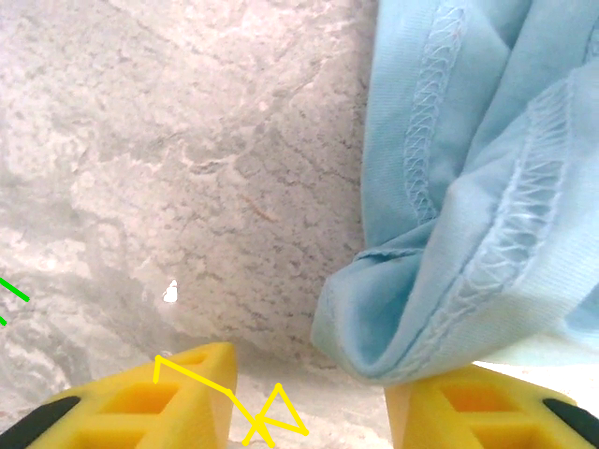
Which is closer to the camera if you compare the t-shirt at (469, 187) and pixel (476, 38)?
the t-shirt at (469, 187)
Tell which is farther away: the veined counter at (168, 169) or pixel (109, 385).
the veined counter at (168, 169)
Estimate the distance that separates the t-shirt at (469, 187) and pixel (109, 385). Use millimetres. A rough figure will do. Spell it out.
seventy-three millimetres
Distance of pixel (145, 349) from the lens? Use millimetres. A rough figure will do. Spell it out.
ninety-nine millimetres
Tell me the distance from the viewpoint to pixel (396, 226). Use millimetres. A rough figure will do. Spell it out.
eighty-six millimetres
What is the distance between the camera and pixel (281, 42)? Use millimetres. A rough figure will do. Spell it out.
eighty-five millimetres
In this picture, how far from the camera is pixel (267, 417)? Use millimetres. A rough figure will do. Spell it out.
one hundred five millimetres
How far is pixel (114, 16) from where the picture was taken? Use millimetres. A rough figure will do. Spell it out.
eighty-three millimetres
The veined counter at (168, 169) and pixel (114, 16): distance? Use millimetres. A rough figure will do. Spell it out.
thirty-six millimetres
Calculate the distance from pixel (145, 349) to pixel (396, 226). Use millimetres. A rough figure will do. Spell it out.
seventy-four millimetres
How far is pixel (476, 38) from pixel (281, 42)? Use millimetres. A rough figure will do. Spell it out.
forty-four millimetres
